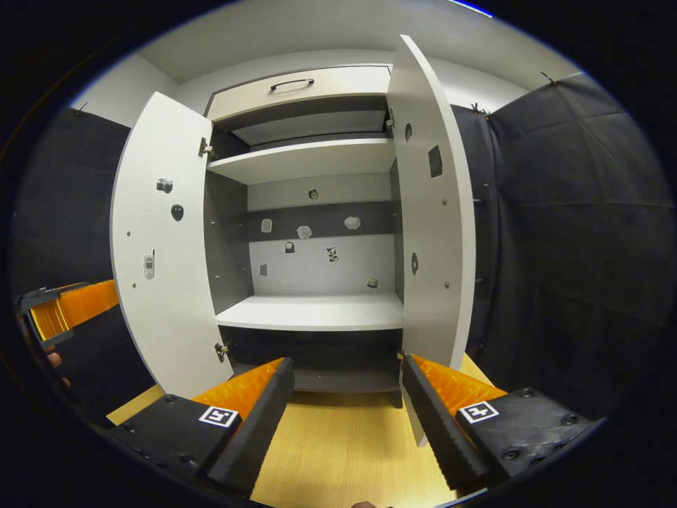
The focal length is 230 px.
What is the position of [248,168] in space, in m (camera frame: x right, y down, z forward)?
(-0.258, -0.276, 0.567)

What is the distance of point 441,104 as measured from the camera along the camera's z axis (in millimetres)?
166

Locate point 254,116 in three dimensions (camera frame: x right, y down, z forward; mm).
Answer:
(-252, -461, 515)

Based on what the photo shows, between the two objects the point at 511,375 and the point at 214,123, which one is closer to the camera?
the point at 214,123

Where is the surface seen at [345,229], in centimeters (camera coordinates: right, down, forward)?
(2.3, -8.7, 70.8)

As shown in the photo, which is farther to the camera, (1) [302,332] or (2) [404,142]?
(1) [302,332]

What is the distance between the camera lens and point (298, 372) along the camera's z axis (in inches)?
20.67

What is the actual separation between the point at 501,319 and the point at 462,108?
1.117 m

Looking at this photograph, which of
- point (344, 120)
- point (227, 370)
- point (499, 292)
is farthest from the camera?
point (499, 292)

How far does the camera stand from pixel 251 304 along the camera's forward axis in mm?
620

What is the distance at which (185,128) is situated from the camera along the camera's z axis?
363 mm

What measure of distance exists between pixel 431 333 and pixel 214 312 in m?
0.495

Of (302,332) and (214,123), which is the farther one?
(302,332)

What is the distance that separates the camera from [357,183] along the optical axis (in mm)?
698

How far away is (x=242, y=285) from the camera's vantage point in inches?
26.26

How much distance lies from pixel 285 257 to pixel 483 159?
92.7 centimetres

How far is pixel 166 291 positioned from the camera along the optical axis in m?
0.342

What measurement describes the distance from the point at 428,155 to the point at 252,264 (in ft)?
2.197

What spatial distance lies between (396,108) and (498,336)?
1069mm

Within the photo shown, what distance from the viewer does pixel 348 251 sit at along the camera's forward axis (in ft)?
2.333

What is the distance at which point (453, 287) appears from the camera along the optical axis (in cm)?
19.8

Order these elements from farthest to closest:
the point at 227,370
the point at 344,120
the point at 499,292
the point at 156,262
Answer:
1. the point at 499,292
2. the point at 344,120
3. the point at 227,370
4. the point at 156,262

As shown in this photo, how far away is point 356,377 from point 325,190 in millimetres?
636
